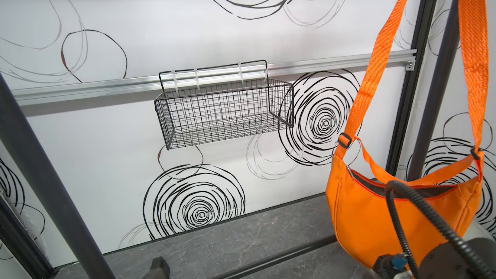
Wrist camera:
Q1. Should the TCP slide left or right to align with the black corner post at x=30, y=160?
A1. Left

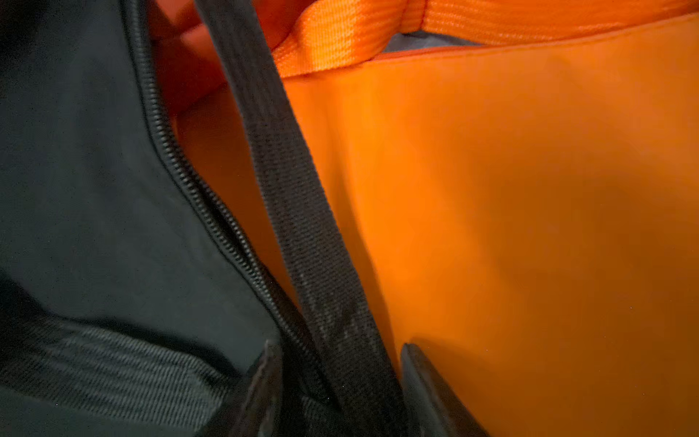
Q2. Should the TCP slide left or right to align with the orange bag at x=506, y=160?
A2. Right

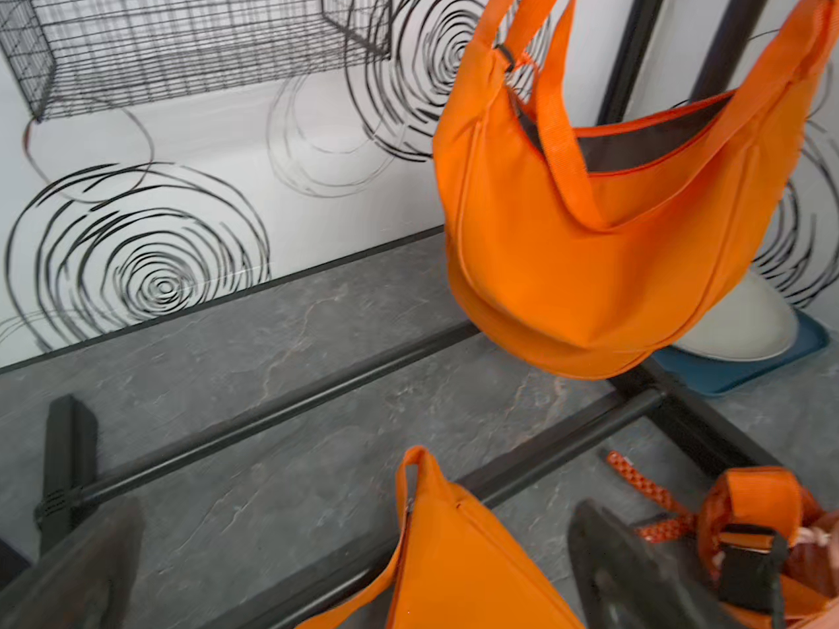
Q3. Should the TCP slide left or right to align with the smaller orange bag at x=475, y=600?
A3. Right

